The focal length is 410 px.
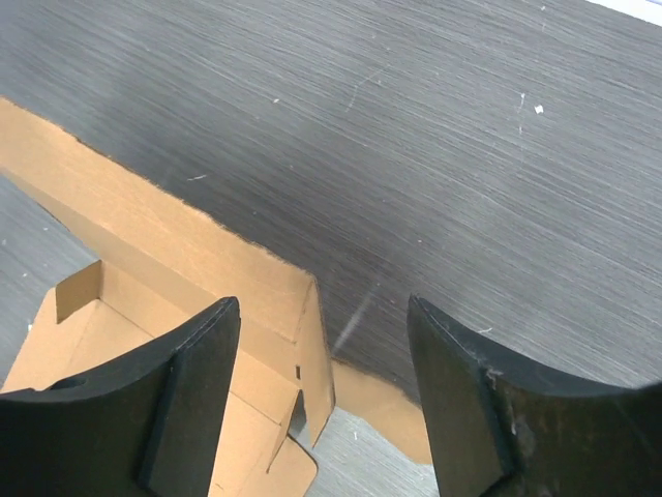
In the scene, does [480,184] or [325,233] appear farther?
[325,233]

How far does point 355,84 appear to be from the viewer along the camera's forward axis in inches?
16.48

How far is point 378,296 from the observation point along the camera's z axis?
1.316 ft

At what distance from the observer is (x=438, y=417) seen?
0.360ft

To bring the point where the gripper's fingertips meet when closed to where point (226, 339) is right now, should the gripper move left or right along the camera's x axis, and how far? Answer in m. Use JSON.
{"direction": "left", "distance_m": 0.030}

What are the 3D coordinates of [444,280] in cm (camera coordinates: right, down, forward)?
(11.3, 2.5, 38.6)

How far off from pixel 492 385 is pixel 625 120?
0.393 m

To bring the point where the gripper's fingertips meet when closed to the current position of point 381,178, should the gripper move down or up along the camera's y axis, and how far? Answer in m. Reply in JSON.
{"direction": "up", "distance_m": 0.092}

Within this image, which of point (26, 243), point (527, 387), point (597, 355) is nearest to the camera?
point (527, 387)

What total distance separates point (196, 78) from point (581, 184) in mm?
418

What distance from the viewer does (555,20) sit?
1.225ft

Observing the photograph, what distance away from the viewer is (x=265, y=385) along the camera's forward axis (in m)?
0.422

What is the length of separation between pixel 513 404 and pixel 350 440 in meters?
0.372

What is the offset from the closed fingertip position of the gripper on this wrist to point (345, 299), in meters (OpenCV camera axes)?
(0.023, 0.029, 0.260)

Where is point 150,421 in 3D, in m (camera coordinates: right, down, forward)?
(-0.033, 0.032, 0.076)

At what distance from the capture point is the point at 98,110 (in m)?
0.499

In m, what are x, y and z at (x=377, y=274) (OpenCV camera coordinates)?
(0.051, 0.021, 0.402)

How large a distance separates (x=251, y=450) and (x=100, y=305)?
0.788 ft

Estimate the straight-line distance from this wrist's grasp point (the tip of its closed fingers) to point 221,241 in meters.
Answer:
0.076

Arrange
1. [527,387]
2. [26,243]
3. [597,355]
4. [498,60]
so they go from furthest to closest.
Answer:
[26,243] > [498,60] > [597,355] > [527,387]

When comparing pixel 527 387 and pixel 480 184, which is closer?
pixel 527 387

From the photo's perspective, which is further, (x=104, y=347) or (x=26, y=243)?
(x=26, y=243)

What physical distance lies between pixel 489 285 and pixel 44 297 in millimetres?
519

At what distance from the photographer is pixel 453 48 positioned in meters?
0.395

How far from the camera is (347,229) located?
41.2cm

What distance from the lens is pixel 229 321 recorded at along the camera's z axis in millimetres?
134

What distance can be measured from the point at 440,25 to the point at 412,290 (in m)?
0.264
